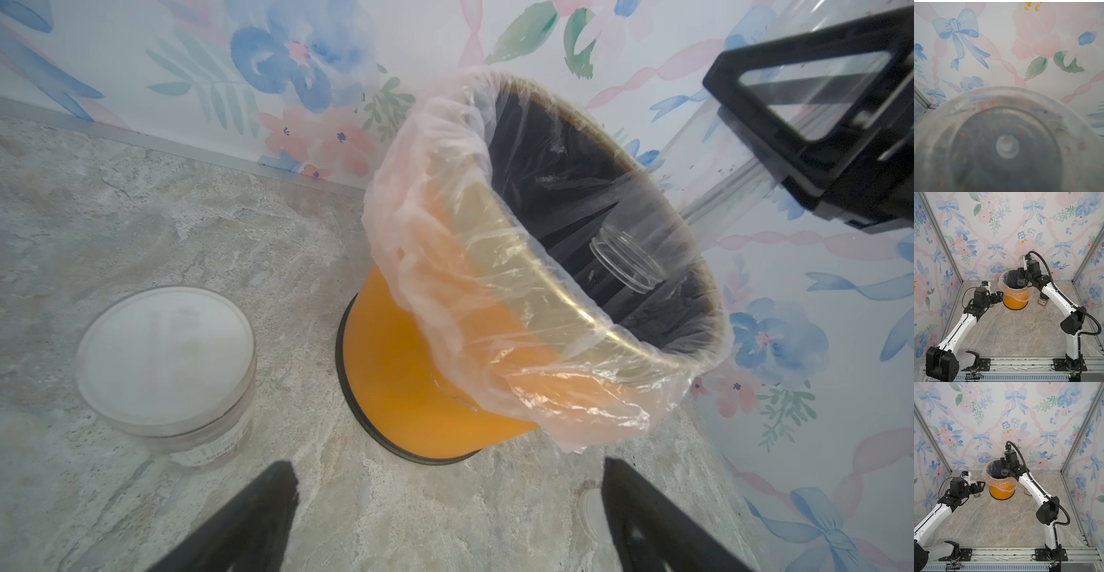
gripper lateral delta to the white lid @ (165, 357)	128 mm to the left.
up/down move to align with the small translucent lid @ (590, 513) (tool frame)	327 mm down.
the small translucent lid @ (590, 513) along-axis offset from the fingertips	179 mm.
